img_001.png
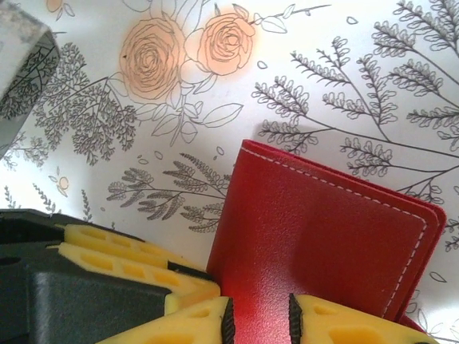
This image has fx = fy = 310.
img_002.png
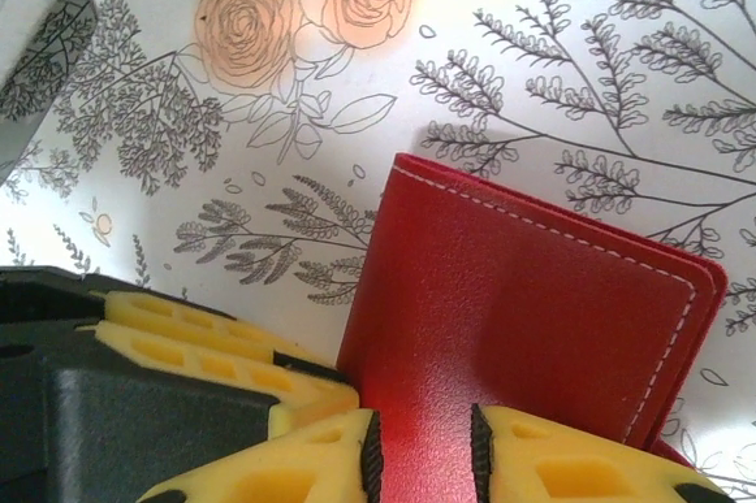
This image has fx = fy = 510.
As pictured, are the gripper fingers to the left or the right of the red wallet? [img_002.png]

Left.

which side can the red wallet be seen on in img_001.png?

Right.

